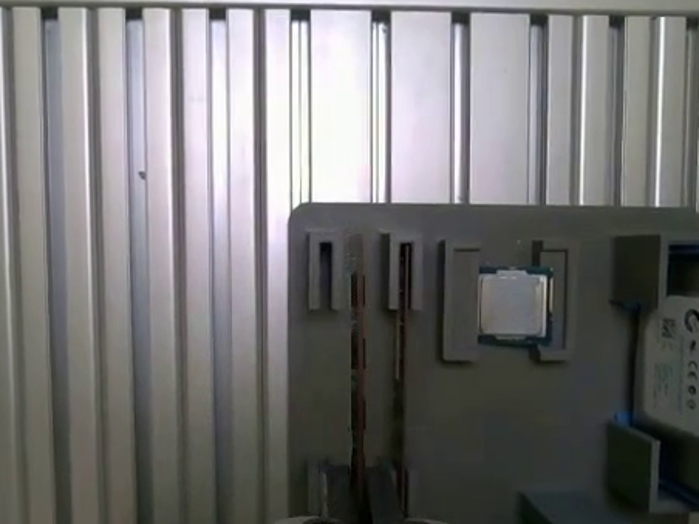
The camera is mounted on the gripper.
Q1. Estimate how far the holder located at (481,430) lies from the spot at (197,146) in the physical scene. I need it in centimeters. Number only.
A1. 19.7

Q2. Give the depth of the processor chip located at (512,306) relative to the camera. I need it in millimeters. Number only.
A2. 293

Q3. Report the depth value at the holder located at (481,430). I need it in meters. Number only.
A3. 0.301

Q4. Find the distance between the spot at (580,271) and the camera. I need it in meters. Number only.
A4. 0.305

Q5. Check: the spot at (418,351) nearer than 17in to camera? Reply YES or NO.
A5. YES

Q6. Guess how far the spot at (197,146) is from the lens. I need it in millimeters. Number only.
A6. 294

